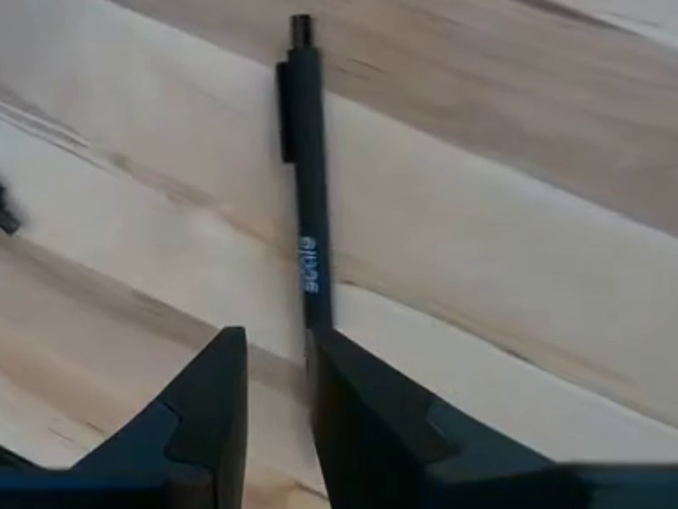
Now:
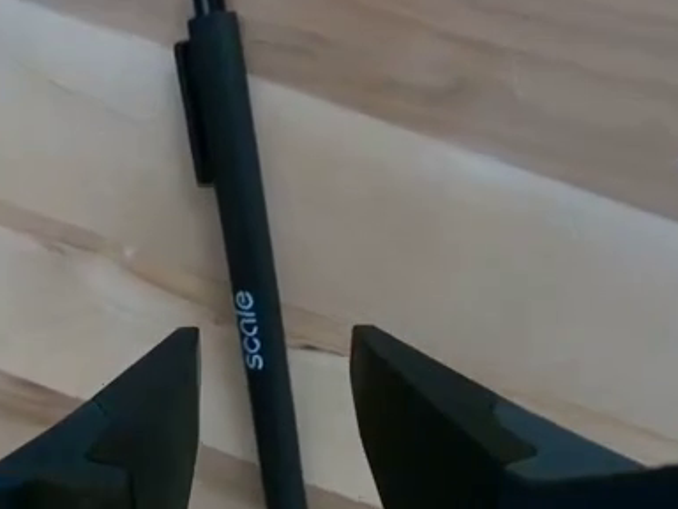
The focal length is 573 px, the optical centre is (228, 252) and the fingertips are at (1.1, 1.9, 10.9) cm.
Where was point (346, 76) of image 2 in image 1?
[390, 95]
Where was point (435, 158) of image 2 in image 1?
[445, 155]
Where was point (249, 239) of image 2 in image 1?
[314, 203]
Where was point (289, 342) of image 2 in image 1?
[333, 277]
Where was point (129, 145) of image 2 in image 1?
[237, 132]
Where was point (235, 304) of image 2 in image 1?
[300, 246]
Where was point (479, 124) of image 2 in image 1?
[477, 133]
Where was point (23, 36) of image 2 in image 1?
[172, 52]
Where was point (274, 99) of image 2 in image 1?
[339, 107]
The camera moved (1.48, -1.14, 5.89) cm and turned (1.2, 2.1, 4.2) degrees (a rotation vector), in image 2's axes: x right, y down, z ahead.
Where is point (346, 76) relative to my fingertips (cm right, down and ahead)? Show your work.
Same point in image 1: (390, 95)
Lens distortion: small, but the shift is too small to rely on once the turn is undone
Depth: about 11.8 cm
Right of the camera = (x - centre x) * depth / focal length = (346 - 228) * 11.8 / 573 = 2.4 cm
Down from the camera = (y - centre y) * depth / focal length = (76 - 252) * 11.8 / 573 = -3.6 cm
Offset = (right, down, depth) - fingertips = (2.4, -3.6, 11.8) - (1.1, 1.9, 10.9) = (1.3, -5.5, 0.9) cm
Between the fingers? no
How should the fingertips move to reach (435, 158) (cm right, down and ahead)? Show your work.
Same point in image 1: (445, 155)
Lens distortion: small
Corrected for the turn = (445, 155) rotated by (-1.2, -2.1, -4.2) degrees = (414, 154)
Shift in x = 414 - 435 = -21 px
Pixels from centre = 414 - 228 = 186 px
Depth = (focal length * move right - pixels from centre * move ahead) / shift = (573 * 1.48 - 186 * 5.89) / (-21) = (848.04 - 1095.54) / (-21) = -247.5 / (-21) = 11.8 cm
Right of the camera = (x - centre x) * depth / focal length = (435 - 228) * 11.8 / 573 = 4.3 cm
Down from the camera = (y - centre y) * depth / focal length = (158 - 252) * 11.8 / 573 = -1.9 cm
Offset = (right, down, depth) - fingertips = (4.3, -1.9, 11.8) - (1.1, 1.9, 10.9) = (3.2, -3.8, 0.9) cm
Between the fingers? no
